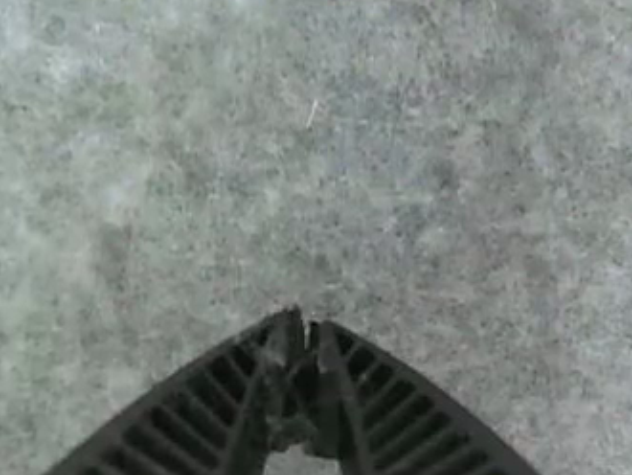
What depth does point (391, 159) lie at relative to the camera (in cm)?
15.7

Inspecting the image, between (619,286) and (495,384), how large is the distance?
0.03 metres

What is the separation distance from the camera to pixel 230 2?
0.15m

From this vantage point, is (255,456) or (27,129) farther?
(27,129)

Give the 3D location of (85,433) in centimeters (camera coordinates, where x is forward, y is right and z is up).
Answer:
(14.4, -3.7, -3.2)

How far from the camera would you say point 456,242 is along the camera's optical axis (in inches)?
6.22

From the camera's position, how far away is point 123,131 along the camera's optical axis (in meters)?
0.15

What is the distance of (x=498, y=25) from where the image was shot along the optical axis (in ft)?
0.54

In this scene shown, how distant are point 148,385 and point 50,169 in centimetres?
4.0

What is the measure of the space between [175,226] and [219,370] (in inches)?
1.42

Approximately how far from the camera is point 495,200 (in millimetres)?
160

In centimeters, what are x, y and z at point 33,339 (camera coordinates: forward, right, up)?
(14.5, -4.6, -1.7)

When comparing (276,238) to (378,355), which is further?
(276,238)

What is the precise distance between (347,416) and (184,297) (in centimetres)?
4.6

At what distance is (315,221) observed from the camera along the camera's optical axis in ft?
0.51

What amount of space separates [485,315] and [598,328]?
0.02 m

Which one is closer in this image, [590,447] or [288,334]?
[288,334]

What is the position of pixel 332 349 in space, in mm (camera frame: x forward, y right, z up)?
(127, 2, -16)

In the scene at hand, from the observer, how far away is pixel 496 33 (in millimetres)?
163

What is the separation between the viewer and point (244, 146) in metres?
0.15
